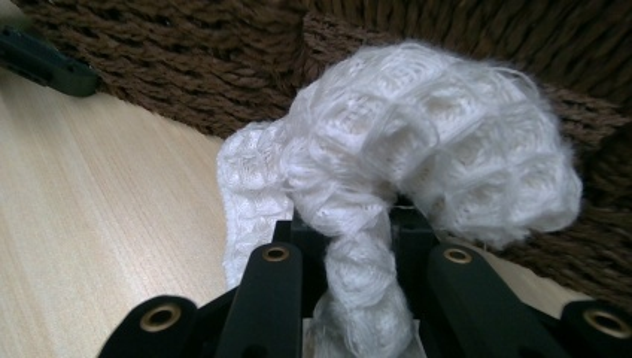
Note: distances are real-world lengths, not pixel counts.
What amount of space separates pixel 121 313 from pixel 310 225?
0.103 meters

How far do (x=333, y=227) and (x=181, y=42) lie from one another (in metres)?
0.086

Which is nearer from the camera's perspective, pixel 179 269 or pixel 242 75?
pixel 242 75

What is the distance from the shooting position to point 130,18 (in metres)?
0.115

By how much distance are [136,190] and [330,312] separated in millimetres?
125

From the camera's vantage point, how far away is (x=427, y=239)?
7.6 centimetres

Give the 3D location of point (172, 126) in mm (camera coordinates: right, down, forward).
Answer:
(-77, -29, 174)

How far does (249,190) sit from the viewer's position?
11.3 cm

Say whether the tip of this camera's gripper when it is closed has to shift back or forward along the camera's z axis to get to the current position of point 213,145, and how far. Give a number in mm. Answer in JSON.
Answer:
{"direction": "forward", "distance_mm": 56}

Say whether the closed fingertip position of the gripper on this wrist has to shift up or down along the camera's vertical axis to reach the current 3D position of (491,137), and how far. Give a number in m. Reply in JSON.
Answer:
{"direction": "up", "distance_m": 0.017}

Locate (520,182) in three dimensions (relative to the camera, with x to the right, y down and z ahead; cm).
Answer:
(4.6, 0.1, 7.2)

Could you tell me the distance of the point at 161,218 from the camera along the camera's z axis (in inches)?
5.89

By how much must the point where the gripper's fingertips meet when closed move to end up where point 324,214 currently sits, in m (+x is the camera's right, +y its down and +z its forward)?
(-0.007, 0.000, -0.034)

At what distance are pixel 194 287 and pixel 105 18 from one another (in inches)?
4.37

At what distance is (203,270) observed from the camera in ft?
0.453

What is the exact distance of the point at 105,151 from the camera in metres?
0.167

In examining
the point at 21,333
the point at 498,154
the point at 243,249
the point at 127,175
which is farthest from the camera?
the point at 127,175

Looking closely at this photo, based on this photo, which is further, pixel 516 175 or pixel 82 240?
pixel 82 240

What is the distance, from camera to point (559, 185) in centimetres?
7.0

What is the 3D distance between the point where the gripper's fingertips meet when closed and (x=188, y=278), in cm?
7.5

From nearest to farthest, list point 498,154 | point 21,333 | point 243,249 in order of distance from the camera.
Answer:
point 498,154 → point 243,249 → point 21,333

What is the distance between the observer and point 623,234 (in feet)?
0.312

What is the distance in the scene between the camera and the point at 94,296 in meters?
0.134

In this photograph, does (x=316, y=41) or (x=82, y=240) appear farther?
(x=82, y=240)

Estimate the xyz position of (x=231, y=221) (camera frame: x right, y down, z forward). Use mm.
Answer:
(-29, 14, 112)

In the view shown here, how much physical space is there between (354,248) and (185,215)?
4.04 inches

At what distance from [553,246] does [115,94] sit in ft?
0.717
